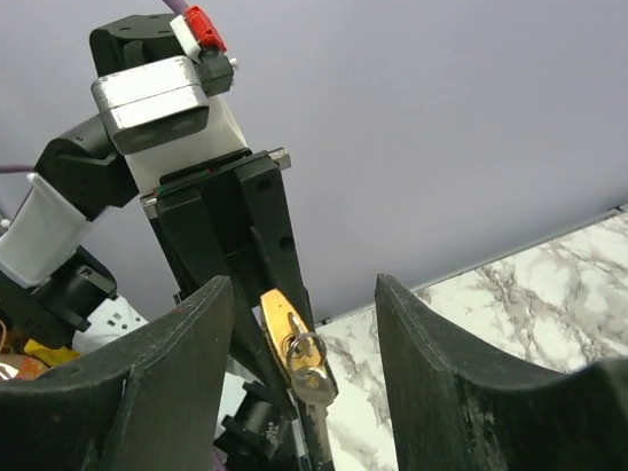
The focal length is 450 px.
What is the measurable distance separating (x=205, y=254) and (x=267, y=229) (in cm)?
3.3

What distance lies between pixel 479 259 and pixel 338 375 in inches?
14.57

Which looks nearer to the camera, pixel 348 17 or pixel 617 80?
pixel 348 17

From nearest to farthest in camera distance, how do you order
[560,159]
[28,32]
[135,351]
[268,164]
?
1. [135,351]
2. [268,164]
3. [28,32]
4. [560,159]

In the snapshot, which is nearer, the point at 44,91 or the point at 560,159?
the point at 44,91

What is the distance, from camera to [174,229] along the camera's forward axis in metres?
0.212

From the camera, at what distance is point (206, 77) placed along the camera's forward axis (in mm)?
188

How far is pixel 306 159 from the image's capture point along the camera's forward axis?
27.48 inches

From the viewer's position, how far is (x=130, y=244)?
711 mm

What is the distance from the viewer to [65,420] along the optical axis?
0.052 metres

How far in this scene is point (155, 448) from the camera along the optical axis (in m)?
0.077

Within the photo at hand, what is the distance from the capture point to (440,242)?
2.726 feet

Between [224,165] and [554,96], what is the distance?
27.78 inches

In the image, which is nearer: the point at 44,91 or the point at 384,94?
the point at 44,91

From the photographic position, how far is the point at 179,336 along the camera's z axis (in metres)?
0.095

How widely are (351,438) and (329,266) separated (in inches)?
11.41

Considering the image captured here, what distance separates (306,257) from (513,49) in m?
0.471

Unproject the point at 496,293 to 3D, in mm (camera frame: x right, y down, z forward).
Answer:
(305, 97, 745)

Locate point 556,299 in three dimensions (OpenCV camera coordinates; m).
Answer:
(0.381, 0.101, 0.699)

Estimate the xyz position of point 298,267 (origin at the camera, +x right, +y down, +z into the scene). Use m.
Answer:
(-0.008, 0.017, 0.238)

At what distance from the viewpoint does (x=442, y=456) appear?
0.064 metres

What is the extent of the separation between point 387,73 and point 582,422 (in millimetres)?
681

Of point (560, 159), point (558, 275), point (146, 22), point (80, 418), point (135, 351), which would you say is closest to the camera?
point (80, 418)
